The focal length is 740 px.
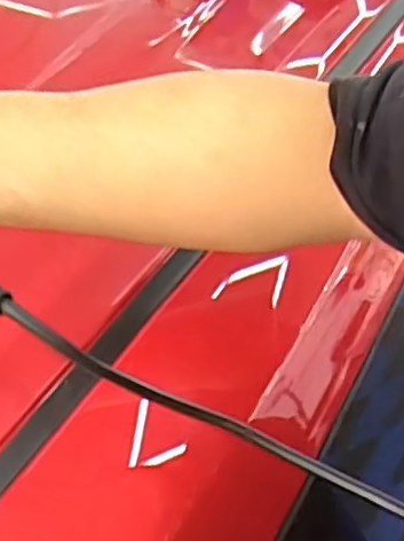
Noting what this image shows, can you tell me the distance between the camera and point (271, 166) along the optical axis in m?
0.379

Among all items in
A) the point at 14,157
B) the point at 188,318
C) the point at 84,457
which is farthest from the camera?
the point at 84,457

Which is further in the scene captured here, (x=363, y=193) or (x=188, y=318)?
(x=188, y=318)

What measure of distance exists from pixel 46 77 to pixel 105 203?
16.66 inches

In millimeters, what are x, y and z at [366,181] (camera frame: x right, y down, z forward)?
(80, -43, 364)

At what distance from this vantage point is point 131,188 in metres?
0.373

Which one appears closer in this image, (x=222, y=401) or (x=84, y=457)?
(x=222, y=401)

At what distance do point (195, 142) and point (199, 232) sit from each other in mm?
50

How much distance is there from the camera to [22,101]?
1.211 ft

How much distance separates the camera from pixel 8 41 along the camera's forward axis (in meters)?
0.731

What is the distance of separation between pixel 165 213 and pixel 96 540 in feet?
1.351

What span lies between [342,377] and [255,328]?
0.293 feet

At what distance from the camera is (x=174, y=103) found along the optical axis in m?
0.379

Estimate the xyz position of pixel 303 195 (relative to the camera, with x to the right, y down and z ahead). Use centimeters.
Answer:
(5.2, -3.9, 38.3)

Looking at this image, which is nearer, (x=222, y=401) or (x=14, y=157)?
(x=14, y=157)

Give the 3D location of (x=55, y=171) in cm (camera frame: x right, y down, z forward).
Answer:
(-7.2, -4.9, 36.0)

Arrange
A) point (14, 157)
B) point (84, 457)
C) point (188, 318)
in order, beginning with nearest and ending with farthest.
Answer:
point (14, 157) < point (188, 318) < point (84, 457)

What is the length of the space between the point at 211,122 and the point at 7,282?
0.645 feet

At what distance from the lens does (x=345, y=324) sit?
0.582m

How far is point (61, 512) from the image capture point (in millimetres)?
668

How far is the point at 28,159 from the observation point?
0.358m

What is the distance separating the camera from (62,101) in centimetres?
37.3

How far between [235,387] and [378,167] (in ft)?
0.906
